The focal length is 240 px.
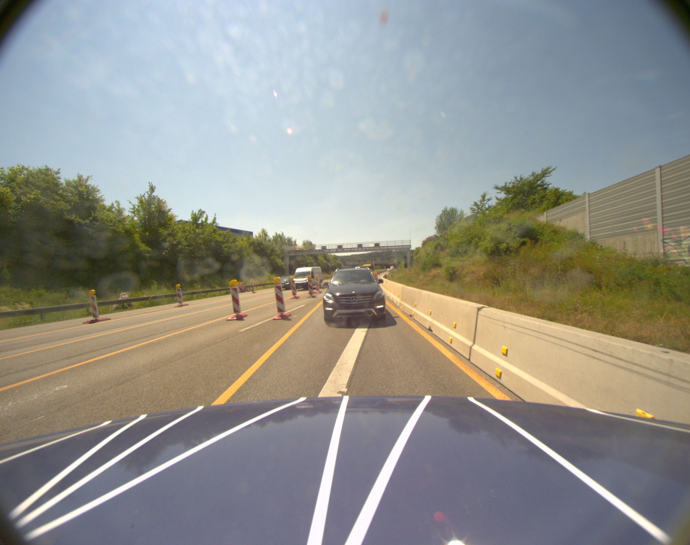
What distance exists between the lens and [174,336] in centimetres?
765

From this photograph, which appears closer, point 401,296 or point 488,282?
point 401,296

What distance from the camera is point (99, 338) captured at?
8210mm

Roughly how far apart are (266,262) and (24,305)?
125 feet

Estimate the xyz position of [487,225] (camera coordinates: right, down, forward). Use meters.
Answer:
(12.59, -4.39, 21.57)

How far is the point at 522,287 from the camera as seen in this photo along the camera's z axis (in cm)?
1147

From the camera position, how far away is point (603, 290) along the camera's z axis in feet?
27.1

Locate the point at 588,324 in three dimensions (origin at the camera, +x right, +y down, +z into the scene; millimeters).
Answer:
(6163, 1250, 6162)

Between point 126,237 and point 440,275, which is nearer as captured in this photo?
point 440,275

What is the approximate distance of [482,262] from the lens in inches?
650

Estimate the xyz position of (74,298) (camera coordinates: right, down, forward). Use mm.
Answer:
(-19317, 1650, 17189)

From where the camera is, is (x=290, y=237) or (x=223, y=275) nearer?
(x=223, y=275)

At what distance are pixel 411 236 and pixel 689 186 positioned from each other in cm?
3803

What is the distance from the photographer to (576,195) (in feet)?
79.0

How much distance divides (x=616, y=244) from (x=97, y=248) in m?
36.9

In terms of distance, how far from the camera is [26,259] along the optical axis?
702 inches

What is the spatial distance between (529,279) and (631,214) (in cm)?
723

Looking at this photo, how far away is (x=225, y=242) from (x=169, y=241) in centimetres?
1556

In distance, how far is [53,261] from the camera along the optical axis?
744 inches

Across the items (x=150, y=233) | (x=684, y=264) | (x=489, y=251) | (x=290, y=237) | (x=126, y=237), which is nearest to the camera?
(x=684, y=264)

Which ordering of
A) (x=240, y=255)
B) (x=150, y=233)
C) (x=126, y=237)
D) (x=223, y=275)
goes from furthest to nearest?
(x=240, y=255) > (x=223, y=275) > (x=150, y=233) > (x=126, y=237)

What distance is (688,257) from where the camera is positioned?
10.2 metres

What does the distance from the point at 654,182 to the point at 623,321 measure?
1091 centimetres
